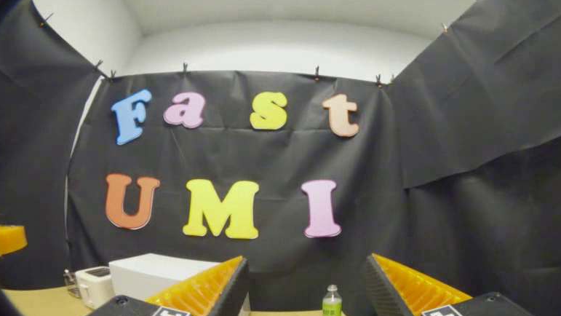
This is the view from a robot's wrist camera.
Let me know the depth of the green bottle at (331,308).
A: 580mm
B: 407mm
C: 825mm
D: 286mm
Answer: A
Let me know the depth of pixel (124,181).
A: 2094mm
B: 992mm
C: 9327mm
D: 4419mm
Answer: B
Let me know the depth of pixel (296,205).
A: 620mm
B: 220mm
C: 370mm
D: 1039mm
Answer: D
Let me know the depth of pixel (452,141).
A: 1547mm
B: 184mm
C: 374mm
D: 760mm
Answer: D
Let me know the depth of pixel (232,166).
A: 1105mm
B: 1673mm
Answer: A
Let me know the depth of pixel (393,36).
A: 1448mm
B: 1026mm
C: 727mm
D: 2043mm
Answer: D
